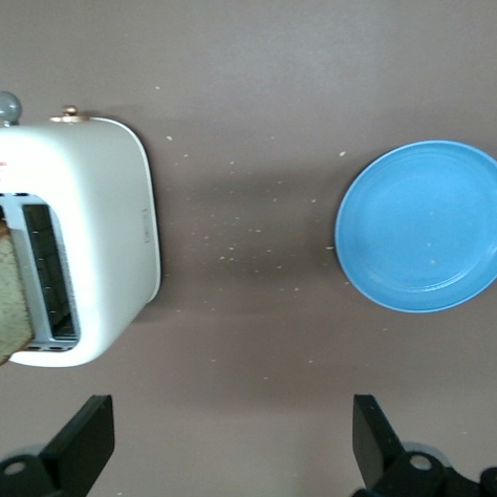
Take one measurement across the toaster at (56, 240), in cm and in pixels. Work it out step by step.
Real size ≈ 21.4 cm
Endpoints: (33, 124), (81, 363)
Size in pixels = √((81 − 33)² + (363 − 124)²) = 244 px
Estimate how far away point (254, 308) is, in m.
0.526
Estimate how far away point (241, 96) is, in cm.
44.3
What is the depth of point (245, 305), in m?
0.525
